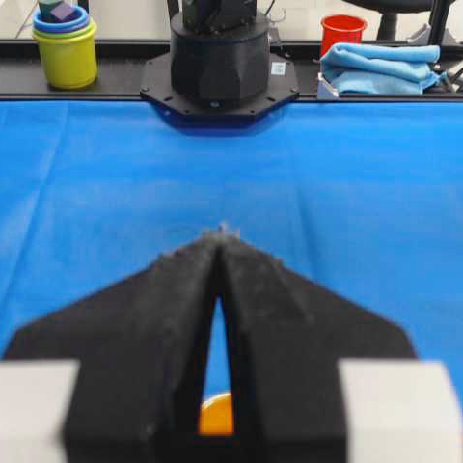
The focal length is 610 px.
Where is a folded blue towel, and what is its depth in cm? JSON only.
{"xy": [379, 68], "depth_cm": 85.5}
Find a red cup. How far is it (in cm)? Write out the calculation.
Pixel: (342, 32)
Edge pixels: (322, 35), (363, 35)
Apparent span = 363 − 322 = 41 px
Real span ≈ 6.0 cm
Depth = focal length × real span / apparent span = 610 × 6.0 / 41 = 89.3 cm
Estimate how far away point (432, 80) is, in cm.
86.7
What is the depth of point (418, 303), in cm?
52.6
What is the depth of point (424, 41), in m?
0.953
